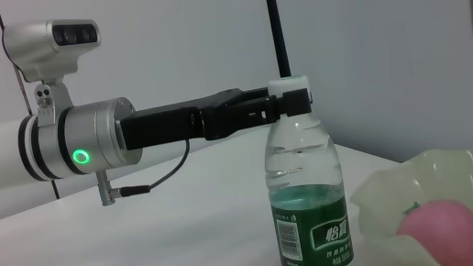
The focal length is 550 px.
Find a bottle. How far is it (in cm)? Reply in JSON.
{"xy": [303, 167], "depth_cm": 40.5}
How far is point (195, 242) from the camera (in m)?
0.585
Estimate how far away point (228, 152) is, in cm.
85.6
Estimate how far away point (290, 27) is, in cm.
88.5
